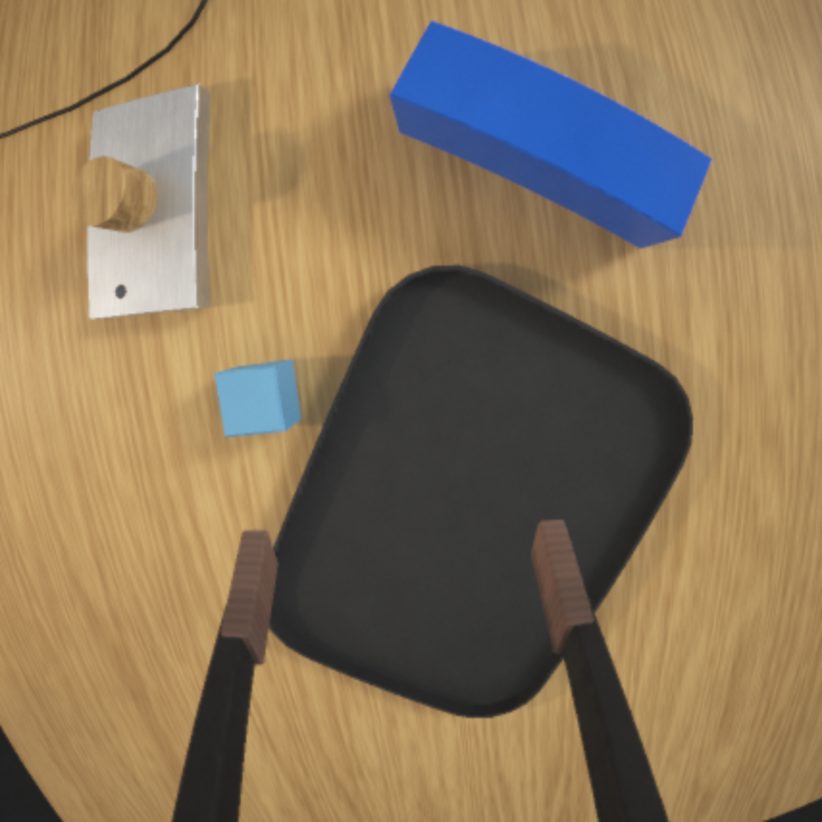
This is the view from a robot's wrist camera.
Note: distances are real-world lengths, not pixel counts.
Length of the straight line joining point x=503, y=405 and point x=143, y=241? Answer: ~0.192 meters
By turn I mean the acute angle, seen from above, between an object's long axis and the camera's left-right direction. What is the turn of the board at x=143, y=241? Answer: ~88 degrees
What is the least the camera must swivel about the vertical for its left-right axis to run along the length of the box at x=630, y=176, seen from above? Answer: ~25 degrees
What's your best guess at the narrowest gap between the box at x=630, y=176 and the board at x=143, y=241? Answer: ~0.097 meters
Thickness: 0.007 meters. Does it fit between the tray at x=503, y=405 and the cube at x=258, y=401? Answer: Yes
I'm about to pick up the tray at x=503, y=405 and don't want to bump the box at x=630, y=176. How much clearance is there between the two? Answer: ~0.046 meters
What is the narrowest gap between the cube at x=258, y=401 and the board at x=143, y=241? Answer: ~0.033 meters
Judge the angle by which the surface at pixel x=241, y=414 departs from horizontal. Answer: ~0 degrees
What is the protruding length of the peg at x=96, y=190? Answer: ~0.029 meters
